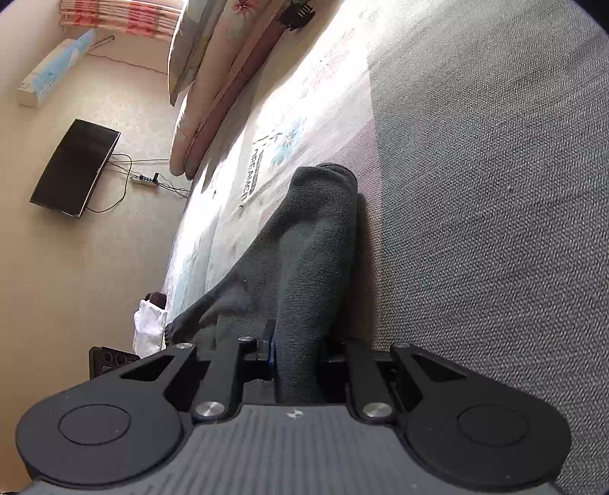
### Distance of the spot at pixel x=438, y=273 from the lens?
Approximately 10.2 cm.

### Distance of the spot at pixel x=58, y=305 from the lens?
Approximately 128.9 cm.

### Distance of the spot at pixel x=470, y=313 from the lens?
Approximately 8.6 cm.

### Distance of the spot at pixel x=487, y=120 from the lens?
Approximately 9.0 cm.

